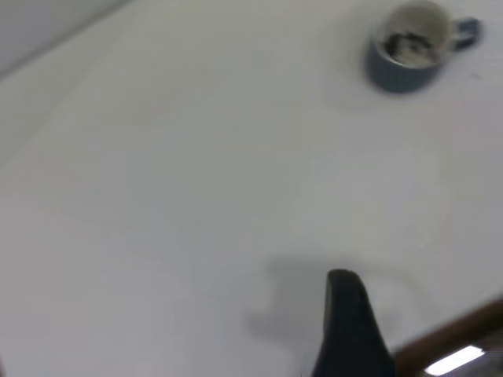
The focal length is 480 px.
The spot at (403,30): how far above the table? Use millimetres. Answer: around 26 mm
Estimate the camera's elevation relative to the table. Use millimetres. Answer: around 567 mm
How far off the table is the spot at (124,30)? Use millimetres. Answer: around 0 mm
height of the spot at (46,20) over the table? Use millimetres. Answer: around 31 mm
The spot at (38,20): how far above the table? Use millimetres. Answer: around 37 mm
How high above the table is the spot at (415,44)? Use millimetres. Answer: around 21 mm
